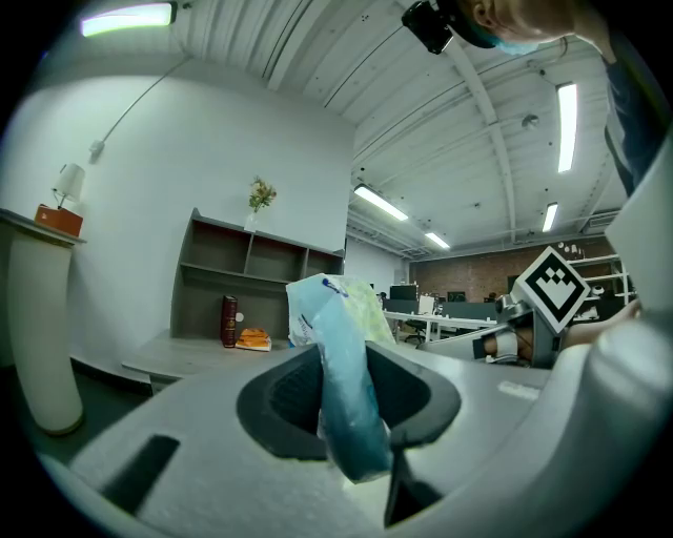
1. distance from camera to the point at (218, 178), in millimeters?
726
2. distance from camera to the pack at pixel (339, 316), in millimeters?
105
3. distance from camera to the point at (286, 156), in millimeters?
980
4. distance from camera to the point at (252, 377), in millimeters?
59
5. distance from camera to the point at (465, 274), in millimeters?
4231
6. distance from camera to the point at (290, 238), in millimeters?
970
